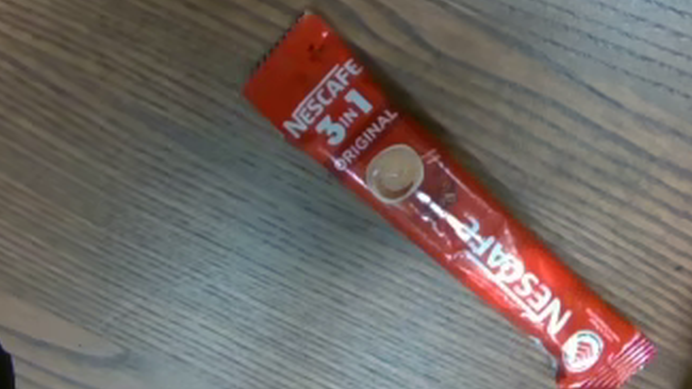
Measured from the camera, the closer of the spot at [311, 60] and the spot at [243, 356] is the spot at [311, 60].
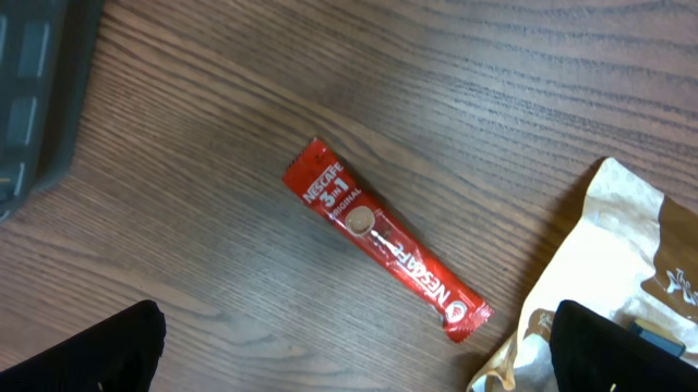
Measured from the camera, the closer of the spot at [635, 290] and the spot at [77, 180] is the spot at [635, 290].
